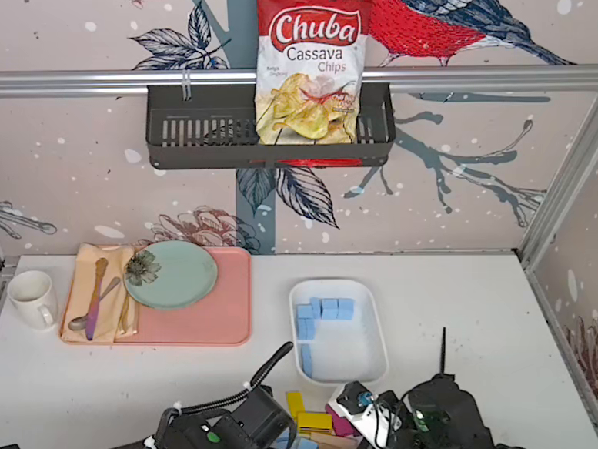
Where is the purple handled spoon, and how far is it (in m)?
(101, 263), 1.211 m
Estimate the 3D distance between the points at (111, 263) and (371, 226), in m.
0.568
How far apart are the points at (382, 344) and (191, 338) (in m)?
0.359
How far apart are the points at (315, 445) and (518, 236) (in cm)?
69.6
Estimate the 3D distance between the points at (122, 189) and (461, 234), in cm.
73.0
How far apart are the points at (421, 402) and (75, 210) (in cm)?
82.7
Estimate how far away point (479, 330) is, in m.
1.104
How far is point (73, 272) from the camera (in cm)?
119.2
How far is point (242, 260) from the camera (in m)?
1.220
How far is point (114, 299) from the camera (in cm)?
114.1
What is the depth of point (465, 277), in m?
1.202
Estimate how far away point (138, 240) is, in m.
1.239
